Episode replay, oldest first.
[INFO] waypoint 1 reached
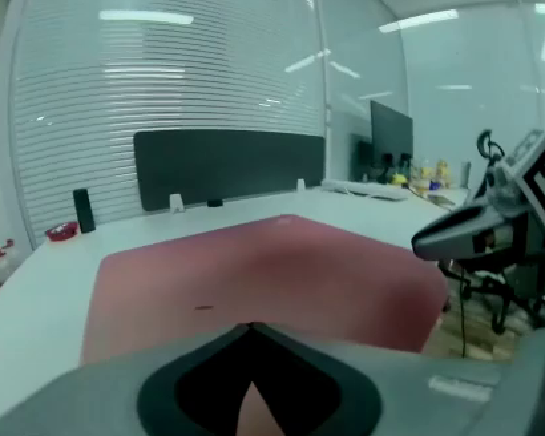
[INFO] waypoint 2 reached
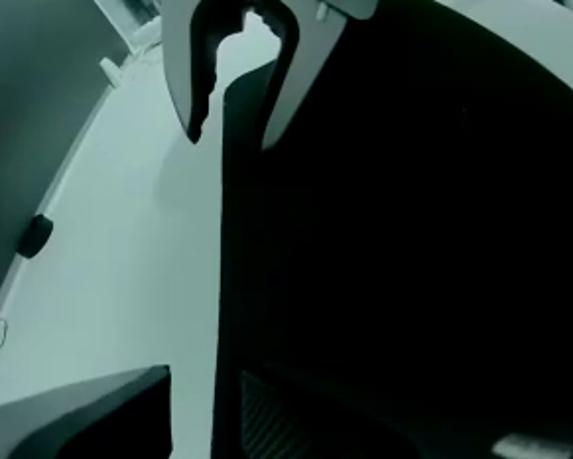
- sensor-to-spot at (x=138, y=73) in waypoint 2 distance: 45.7 centimetres
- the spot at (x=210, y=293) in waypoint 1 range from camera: 20.5 centimetres
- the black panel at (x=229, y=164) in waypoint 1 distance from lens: 65.4 centimetres
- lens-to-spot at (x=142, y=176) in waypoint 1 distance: 49.3 centimetres
